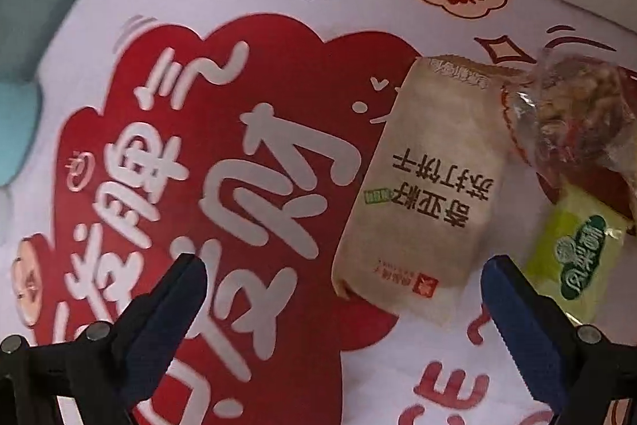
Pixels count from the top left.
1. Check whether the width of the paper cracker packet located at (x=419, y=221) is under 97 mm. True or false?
true
